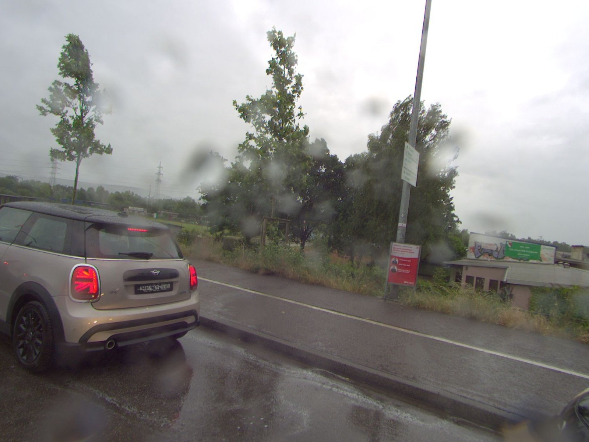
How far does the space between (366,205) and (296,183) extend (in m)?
22.4

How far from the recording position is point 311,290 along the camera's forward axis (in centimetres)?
816

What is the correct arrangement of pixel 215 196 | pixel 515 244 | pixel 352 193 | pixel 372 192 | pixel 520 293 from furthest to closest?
pixel 515 244 > pixel 215 196 > pixel 352 193 > pixel 372 192 > pixel 520 293

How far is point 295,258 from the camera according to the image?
986 cm

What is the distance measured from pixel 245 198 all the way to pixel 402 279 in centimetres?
3997

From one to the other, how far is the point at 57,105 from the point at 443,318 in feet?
59.2

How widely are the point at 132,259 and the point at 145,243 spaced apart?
9.6 inches

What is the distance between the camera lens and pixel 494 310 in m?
7.15

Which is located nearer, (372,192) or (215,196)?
(372,192)

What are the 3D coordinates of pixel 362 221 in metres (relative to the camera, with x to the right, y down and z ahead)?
(6.68, 0.08, 35.78)

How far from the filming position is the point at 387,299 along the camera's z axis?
26.1 feet

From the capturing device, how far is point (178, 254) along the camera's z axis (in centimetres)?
397

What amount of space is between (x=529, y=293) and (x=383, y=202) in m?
17.5

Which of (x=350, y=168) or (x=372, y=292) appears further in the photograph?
(x=350, y=168)

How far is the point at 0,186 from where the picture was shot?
19613 mm

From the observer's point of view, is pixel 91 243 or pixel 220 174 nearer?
pixel 91 243

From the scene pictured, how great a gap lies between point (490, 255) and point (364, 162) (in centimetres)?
2876

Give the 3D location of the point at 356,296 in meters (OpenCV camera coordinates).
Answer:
(1.39, 1.62, 8.08)

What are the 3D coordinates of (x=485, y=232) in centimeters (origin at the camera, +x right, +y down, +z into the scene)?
(3207, 190, 6117)

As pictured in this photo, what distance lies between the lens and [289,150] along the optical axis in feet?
34.4

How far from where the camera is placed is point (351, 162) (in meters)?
39.5

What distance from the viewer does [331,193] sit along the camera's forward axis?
40167 millimetres

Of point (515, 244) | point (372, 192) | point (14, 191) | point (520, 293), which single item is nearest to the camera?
point (520, 293)
